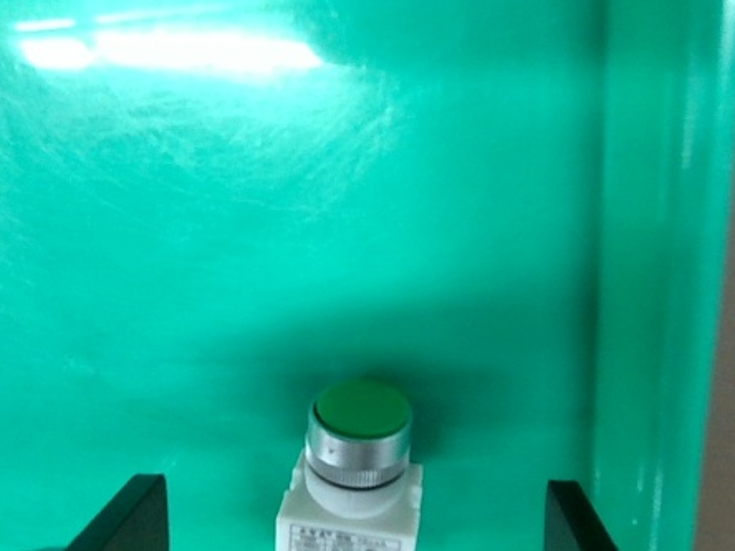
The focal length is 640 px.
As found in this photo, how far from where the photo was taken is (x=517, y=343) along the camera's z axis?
17.1 cm

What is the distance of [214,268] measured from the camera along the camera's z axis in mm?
173

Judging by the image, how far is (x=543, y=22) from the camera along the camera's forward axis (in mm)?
140

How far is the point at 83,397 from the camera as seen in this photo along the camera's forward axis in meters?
0.20

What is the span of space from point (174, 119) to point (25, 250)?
0.192ft

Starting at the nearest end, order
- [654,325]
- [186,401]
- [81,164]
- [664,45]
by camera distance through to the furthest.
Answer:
[664,45]
[654,325]
[81,164]
[186,401]

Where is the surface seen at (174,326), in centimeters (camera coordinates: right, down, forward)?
(-5.4, 1.4, 18.2)

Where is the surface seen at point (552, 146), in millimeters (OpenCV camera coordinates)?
(44, -31, 150)

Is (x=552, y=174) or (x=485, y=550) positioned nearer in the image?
(x=552, y=174)

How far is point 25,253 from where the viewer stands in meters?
0.18

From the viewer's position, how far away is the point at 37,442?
203mm

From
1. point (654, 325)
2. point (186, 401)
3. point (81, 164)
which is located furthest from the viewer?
point (186, 401)

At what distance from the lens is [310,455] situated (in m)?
0.16

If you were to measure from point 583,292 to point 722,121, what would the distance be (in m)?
0.06

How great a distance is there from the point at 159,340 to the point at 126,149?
54 mm

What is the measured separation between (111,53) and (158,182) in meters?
0.03

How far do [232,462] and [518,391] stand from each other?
0.09m

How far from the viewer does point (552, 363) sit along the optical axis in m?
0.17

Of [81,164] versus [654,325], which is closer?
[654,325]

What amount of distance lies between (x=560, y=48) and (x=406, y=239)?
0.06 metres

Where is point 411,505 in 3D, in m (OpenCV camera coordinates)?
(0.012, 0.061, 0.170)

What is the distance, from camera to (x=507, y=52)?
5.64 inches

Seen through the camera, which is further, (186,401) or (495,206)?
(186,401)
